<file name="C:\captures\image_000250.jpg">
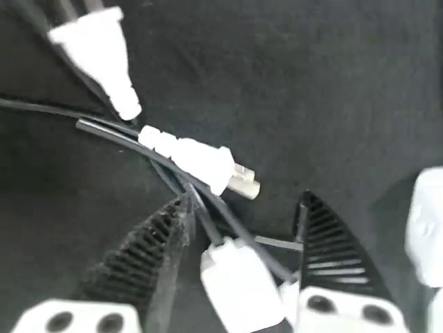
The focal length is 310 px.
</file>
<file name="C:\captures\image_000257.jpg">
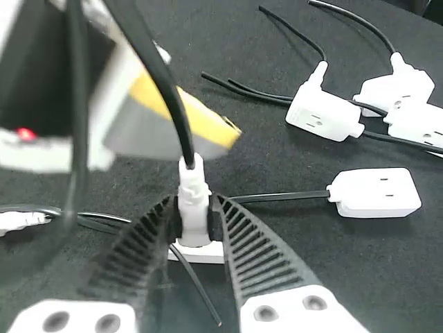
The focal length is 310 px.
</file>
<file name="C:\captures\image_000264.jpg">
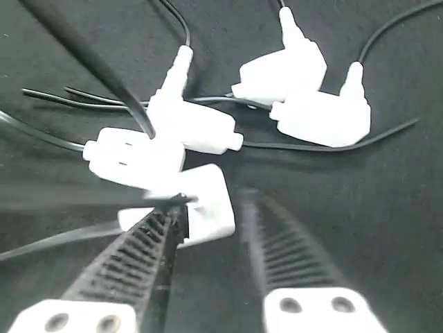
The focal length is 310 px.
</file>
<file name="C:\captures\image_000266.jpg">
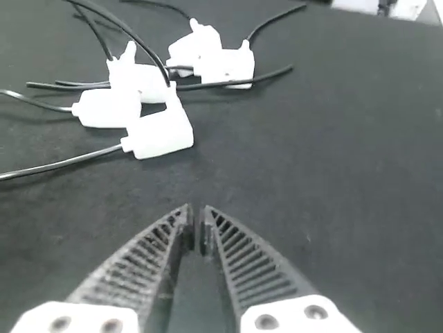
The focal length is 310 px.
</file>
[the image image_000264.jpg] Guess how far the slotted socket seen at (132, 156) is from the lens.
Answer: The camera is 0.178 metres from the slotted socket seen at (132, 156).
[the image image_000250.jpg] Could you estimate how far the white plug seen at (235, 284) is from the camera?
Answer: Roughly 0.160 metres.
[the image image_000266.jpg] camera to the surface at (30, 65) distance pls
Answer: Around 0.300 metres.
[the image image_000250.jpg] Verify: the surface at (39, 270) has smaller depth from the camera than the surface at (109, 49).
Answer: No.
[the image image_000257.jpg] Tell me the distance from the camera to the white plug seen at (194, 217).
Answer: The depth is 0.122 metres.
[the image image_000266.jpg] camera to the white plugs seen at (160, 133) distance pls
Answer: Its depth is about 0.241 metres.
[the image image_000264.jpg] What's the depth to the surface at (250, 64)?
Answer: Around 0.194 metres.
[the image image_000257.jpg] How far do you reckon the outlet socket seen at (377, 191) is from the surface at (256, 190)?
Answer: The distance is about 0.077 metres.
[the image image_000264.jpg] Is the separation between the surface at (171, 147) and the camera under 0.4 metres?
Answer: Yes.
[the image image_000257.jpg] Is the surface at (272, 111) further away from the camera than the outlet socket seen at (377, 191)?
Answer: Yes.
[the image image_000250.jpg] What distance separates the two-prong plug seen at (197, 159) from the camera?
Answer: It's about 0.139 metres away.
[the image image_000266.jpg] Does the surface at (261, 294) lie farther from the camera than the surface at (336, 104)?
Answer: No.
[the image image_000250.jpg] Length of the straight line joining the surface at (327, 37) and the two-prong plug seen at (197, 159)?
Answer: About 0.075 metres apart.
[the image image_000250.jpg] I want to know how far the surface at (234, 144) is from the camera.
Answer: It's roughly 0.149 metres from the lens.
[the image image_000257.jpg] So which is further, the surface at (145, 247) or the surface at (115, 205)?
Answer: Farther: the surface at (115, 205)
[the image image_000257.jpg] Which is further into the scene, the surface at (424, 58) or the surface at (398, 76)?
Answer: The surface at (424, 58) is the farther one.
